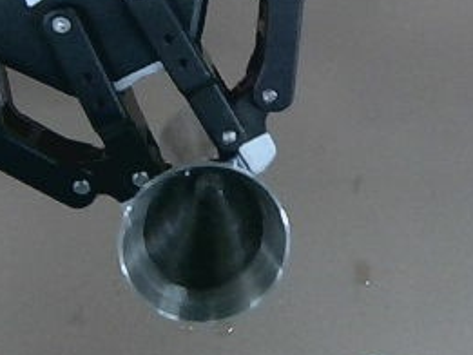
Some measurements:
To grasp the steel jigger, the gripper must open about 5 cm.
